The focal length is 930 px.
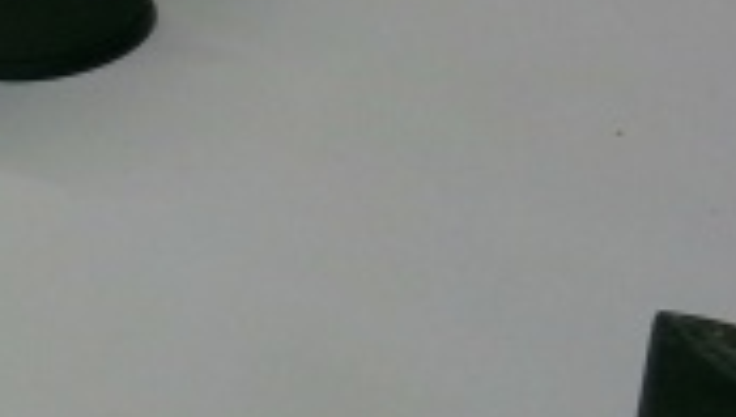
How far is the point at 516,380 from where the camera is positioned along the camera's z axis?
0.211 meters

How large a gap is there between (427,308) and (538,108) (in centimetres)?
9.9

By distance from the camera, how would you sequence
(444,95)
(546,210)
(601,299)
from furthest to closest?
1. (444,95)
2. (546,210)
3. (601,299)

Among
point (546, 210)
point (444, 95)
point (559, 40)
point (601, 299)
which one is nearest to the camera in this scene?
point (601, 299)

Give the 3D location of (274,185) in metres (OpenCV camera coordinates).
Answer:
(-0.027, -0.007, 0.266)

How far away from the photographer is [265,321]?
221 millimetres

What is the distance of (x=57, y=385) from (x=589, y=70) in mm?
203

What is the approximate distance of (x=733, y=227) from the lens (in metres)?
0.257

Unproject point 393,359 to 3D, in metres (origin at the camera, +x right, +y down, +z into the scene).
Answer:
(0.005, 0.035, 0.213)

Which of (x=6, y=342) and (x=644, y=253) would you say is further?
(x=644, y=253)

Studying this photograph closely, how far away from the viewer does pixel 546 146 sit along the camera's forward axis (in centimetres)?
28.5

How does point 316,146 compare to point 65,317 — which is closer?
point 65,317

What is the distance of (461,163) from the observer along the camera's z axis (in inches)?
10.91

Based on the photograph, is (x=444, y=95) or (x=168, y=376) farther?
(x=444, y=95)

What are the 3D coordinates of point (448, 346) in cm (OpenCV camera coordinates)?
(1.8, 3.2, 21.8)

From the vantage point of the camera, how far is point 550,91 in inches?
12.19

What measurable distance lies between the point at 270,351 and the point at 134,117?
0.372 feet

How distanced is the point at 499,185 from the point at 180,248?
91mm

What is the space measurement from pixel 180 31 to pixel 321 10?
5.3cm

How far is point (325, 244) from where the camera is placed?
0.246 metres

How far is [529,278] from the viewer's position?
0.238m

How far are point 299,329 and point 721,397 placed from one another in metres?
0.142

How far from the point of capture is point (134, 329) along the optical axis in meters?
0.217
